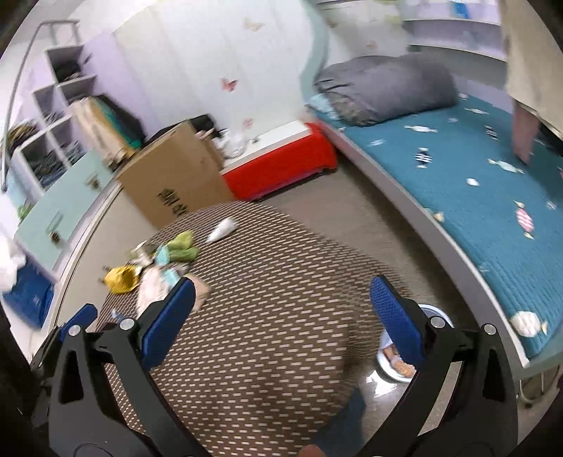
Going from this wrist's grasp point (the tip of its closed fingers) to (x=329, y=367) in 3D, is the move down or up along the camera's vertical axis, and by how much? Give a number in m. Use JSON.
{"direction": "down", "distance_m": 0.115}

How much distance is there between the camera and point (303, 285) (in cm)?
25.8

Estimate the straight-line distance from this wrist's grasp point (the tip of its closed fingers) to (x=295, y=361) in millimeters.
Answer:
134

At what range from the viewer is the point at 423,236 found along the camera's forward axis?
65.4 cm

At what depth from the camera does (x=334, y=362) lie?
0.584ft

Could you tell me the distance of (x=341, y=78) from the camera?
1.135 meters

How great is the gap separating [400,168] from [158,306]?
873 millimetres

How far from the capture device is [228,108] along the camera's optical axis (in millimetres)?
1472

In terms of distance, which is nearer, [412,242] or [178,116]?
[412,242]

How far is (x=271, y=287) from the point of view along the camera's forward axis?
27.4cm

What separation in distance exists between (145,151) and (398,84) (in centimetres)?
142.2

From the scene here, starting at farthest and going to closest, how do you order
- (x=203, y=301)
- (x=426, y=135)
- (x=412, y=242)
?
(x=412, y=242) > (x=426, y=135) > (x=203, y=301)

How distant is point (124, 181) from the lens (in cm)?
93.2

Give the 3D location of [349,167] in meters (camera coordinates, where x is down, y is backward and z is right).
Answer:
(-0.377, -1.573, 0.511)

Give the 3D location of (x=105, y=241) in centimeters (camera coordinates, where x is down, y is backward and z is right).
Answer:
(11.6, -74.9, -82.0)

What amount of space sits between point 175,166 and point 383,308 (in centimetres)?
109.6

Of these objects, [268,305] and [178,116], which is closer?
[268,305]

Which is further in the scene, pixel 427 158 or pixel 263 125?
pixel 263 125

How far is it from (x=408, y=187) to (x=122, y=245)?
1.280 meters

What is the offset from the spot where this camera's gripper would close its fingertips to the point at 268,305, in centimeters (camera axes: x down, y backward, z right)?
(7.5, -12.7, -1.9)

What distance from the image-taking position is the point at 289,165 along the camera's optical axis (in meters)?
1.481

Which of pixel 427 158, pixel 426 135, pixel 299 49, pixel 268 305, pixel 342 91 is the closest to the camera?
pixel 268 305

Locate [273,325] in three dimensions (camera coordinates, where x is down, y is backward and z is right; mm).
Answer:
(128, -233, -11)

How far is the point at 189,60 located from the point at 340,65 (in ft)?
3.586

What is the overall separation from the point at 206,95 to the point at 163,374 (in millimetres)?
1666

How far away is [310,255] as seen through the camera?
28.8 centimetres

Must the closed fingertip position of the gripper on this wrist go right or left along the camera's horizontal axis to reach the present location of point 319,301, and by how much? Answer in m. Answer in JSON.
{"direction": "right", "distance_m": 0.041}
